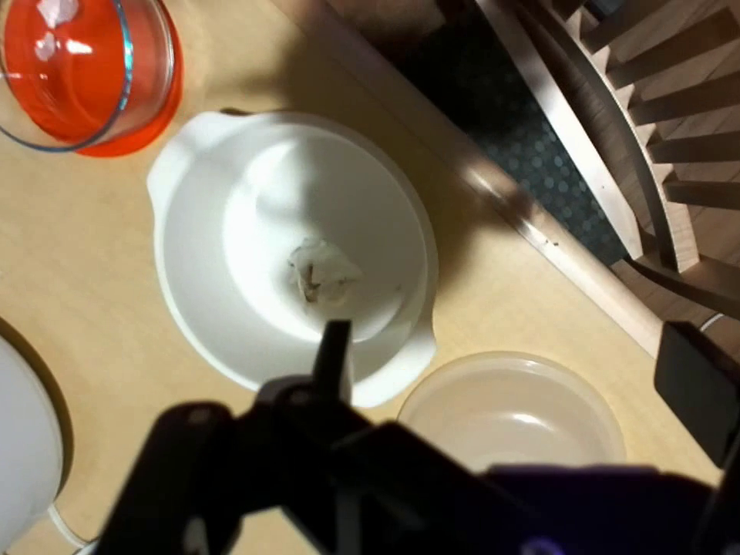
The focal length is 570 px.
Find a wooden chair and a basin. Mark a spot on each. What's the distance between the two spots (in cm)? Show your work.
Wooden chair: at (736, 139), depth ≈ 45.3 cm
Basin: at (204, 239), depth ≈ 46.2 cm
Gap in the image plane ≈ 43.6 cm
Depth gap = 46.2 − 45.3 = 0.9 cm
Distance = √(gap in the image plane² + depth gap²) = √(43.6² + 0.9²) = 43.6 cm
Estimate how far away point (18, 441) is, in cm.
49.5
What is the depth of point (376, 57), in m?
0.45
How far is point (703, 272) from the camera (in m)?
0.62
